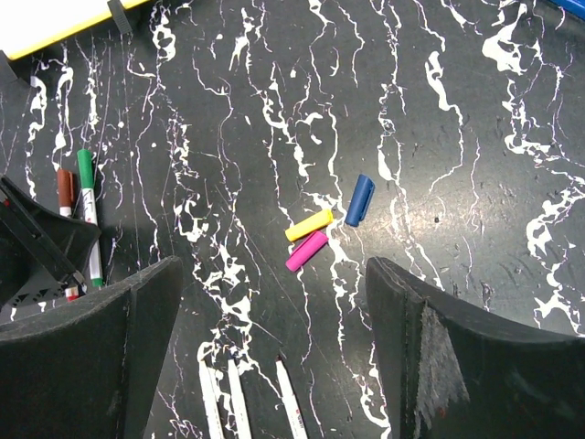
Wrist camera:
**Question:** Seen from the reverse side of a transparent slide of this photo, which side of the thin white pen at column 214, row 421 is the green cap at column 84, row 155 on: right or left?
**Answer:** Right.

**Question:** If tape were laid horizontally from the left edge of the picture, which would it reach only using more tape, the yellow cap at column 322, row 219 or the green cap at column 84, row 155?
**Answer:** The yellow cap.

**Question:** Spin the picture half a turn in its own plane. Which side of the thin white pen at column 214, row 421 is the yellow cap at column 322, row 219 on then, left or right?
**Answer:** Left.

